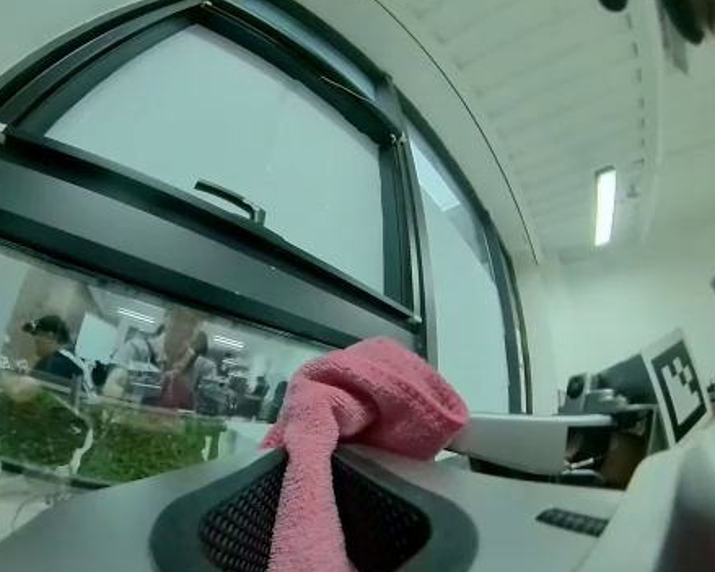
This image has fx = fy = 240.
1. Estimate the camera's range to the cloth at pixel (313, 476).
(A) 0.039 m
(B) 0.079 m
B
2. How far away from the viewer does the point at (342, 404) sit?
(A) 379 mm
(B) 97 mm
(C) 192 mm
B
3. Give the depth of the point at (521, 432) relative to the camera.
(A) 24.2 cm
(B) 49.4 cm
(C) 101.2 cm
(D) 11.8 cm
D
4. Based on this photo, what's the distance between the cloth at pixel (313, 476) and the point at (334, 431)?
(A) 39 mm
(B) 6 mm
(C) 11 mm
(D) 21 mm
D
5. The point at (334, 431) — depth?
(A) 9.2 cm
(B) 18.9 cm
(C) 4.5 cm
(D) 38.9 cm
A
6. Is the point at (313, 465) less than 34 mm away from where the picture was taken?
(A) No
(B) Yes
A
